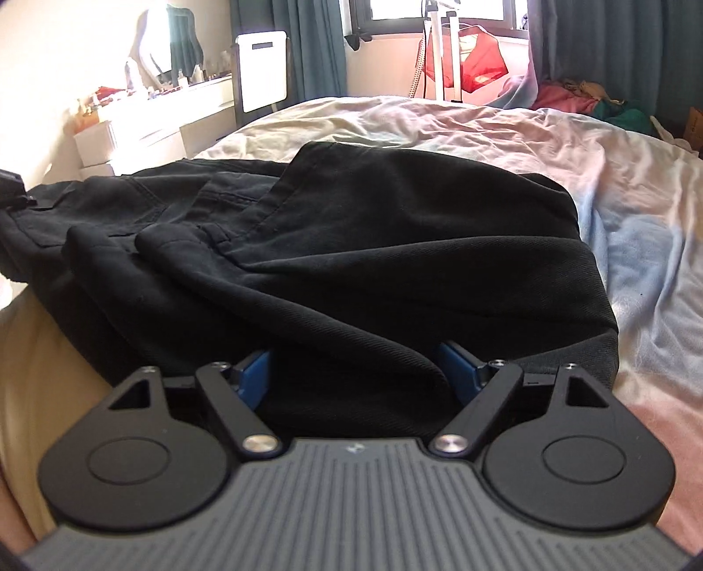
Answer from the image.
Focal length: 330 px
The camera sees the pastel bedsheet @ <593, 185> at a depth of 0.30 m.
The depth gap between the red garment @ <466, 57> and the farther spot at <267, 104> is 0.23 m.
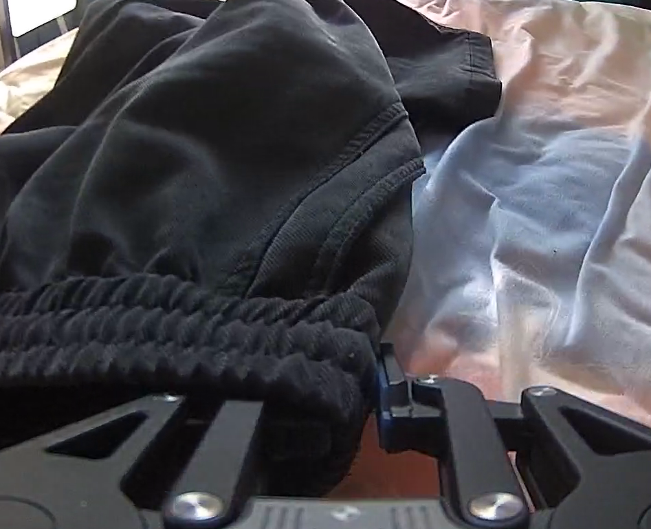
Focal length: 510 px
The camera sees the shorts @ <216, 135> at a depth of 0.21 m.
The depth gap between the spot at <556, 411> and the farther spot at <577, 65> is 0.37 m.
